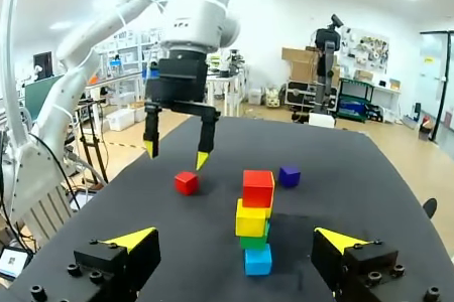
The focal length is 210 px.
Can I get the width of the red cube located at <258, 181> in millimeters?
30mm.
